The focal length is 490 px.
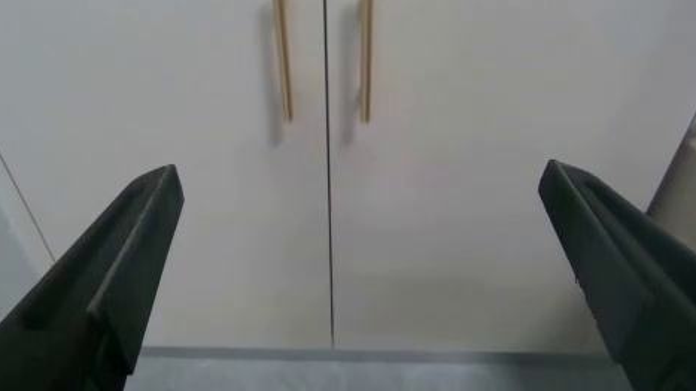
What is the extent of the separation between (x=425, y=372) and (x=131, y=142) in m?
0.656

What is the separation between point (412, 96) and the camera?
1.734 ft

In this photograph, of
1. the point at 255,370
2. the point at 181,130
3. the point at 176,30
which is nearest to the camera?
the point at 176,30

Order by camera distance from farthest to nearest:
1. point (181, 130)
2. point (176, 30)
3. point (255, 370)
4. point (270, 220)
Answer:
point (255, 370)
point (270, 220)
point (181, 130)
point (176, 30)

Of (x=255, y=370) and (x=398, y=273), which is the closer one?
(x=398, y=273)

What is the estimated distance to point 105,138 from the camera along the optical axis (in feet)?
1.829

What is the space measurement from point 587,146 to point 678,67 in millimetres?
116

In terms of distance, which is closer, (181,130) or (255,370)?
(181,130)

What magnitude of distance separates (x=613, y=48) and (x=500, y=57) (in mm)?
112

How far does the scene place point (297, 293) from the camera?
731 mm

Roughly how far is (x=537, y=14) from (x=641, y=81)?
145 millimetres

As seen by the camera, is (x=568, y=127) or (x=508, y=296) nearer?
(x=568, y=127)

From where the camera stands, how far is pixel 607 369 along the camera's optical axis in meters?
0.909

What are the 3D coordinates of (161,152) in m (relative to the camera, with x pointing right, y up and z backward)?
(-0.224, 0.051, -0.571)

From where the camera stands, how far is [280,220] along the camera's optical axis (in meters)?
0.639

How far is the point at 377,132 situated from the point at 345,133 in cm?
3.7

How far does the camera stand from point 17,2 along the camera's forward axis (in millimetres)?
461

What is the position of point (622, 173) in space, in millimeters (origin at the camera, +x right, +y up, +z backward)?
(329, 26, -595)

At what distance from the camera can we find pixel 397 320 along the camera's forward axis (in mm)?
775

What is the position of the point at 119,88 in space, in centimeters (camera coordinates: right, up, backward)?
(-25.0, 11.6, -51.9)

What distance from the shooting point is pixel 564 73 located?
513 mm

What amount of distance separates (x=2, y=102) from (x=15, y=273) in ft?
0.850

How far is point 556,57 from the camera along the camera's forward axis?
0.501 metres
